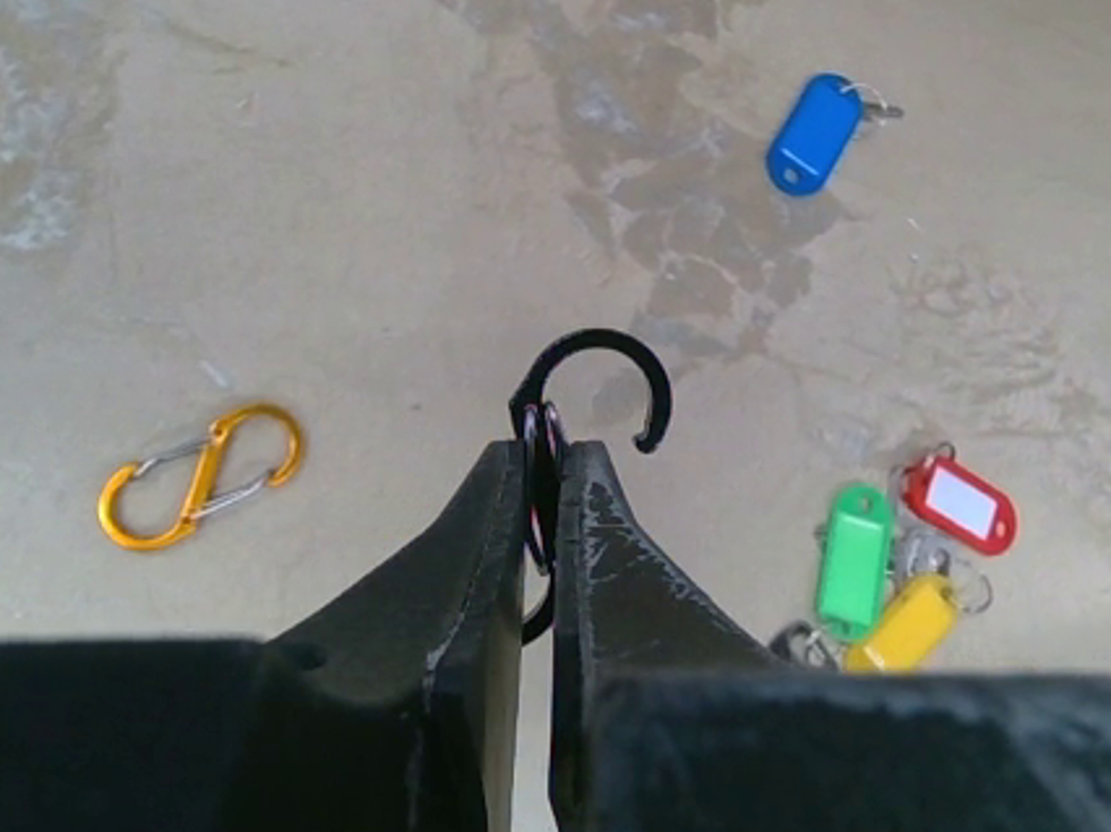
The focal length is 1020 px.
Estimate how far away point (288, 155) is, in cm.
28.1
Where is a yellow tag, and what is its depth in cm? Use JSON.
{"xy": [919, 616], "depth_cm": 32.5}
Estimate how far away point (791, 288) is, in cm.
33.5
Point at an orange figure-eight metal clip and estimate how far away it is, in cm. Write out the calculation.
Pixel: (202, 504)
Opposite edges: (184, 445), (216, 510)
Size in pixels = sqrt((216 - 184)^2 + (510 - 445)^2) = 72 px
Physical size ≈ 1.9 cm
Distance = focal length * physical size / size in pixels = 1020 * 1.9 / 72 = 26.9 cm
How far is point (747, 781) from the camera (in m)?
0.030
